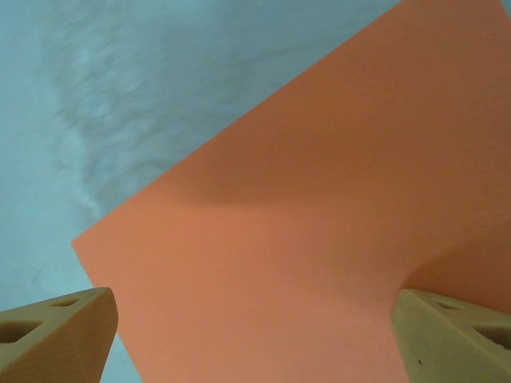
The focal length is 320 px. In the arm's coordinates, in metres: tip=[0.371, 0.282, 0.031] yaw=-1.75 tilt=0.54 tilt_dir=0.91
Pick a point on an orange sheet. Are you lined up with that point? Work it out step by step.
Orange sheet: pixel (258, 265)
Where the gripper would land: (281, 275)
Offset right in the picture ≈ -0.009 m
Offset up in the picture ≈ 0.003 m
Picture right, in the arm's axes = (cos(yaw), sin(yaw)) = (cos(-1.75), sin(-1.75)) = (-0.178, -0.984)
Picture up, in the arm's axes = (-sin(yaw), cos(yaw)) = (0.984, -0.178)
Move = offset right · picture right + offset up · picture up = -0.009 · (-0.178, -0.984) + 0.003 · (0.984, -0.178) = (0.005, 0.008) m
Target = tip + move = (0.371, 0.282) + (0.005, 0.008) = (0.376, 0.290) m
Length of the move = √(0.005² + 0.008²) = 0.009 m
Lined up (within 0.02 m)? 0.009 < 0.02, so yes
